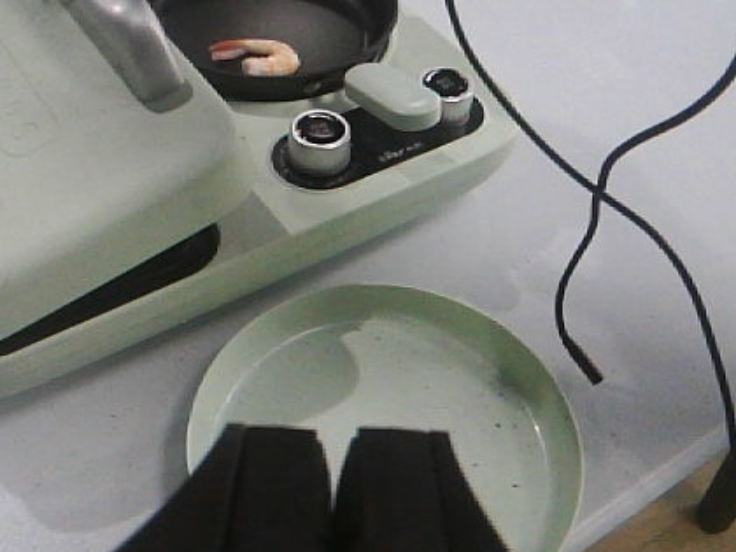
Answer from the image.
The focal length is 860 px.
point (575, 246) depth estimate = 0.521 m
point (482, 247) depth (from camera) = 0.515 m
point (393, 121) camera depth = 0.444 m
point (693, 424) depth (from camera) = 0.446 m
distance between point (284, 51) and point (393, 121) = 0.123 m
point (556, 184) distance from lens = 0.554 m
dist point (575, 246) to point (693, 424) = 0.127 m
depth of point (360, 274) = 0.491 m
